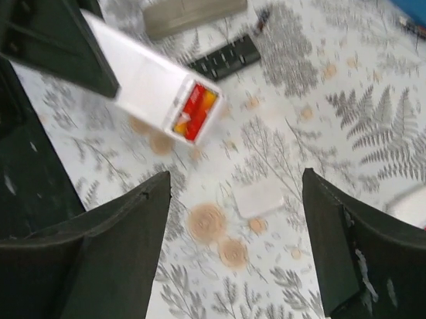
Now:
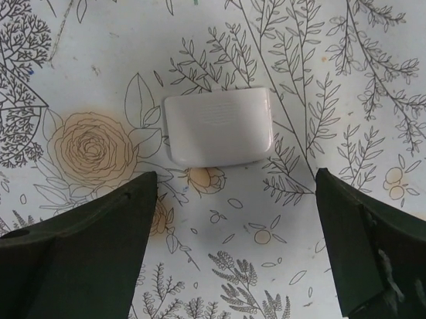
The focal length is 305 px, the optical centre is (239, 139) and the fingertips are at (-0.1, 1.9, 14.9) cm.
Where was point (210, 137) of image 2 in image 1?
[255, 203]
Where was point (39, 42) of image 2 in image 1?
[181, 182]
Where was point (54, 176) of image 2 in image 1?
[189, 241]
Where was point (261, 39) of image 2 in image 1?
[266, 157]
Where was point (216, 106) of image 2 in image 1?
[255, 188]
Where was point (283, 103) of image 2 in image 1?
[283, 180]
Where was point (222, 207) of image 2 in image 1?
[270, 240]
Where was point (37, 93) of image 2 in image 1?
[182, 203]
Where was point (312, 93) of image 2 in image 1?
[294, 173]
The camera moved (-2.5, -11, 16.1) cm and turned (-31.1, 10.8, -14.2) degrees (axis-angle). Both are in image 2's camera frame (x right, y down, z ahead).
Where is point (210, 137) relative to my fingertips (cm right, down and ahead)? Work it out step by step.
Match in image 1: (255, 203)
Lens distortion: small
With the camera's turn undone = (255, 203) rotated by (31.1, -10.8, 14.2) degrees = (201, 28)
Parallax in y = 28 − 137 = -109 px
Pixels from centre = 28 − 139 = -111 px
Depth = (focal length × move down − pixels from centre × move ahead) ÷ parallax = (305 × (-11) − (-111) × 16.1) ÷ (-109) = (-3355 − (-1787.1)) ÷ (-109) = -1567.9 ÷ (-109) = 14.4 cm
Right of the camera = (x − centre x) × depth ÷ focal length = (210 − 239) × 14.4 ÷ 305 = -1.4 cm
Down from the camera = (y − centre y) × depth ÷ focal length = (137 − 139) × 14.4 ÷ 305 = -0.1 cm
Offset = (right, down, depth) − fingertips = (-1.4, -0.1, 14.4) − (-0.1, 1.9, 14.9) = (-1.3, -2.0, -0.5) cm
Between the fingers? maybe
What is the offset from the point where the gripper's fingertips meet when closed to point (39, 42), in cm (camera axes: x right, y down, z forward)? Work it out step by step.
Match in image 1: (181, 182)
Lens distortion: small
With the camera's turn undone = (181, 182) rotated by (31.1, -10.8, 14.2) degrees = (122, -20)
Parallax in x = 122 − 39 = 83 px
Pixels from centre = 122 − 239 = -117 px
Depth = (focal length × move right − pixels from centre × move ahead) ÷ parallax = (305 × (-2.5) − (-117) × 16.1) ÷ 83 = (-762.5 − (-1883.7)) ÷ 83 = 1121.2 ÷ 83 = 13.5 cm
Right of the camera ≈ -9.0 cm
Down from the camera ≈ -4.4 cm
Offset = (right, down, depth) − fingertips = (-9.0, -4.4, 13.5) − (-0.1, 1.9, 14.9) = (-8.9, -6.3, -1.4) cm
Between the fingers? no
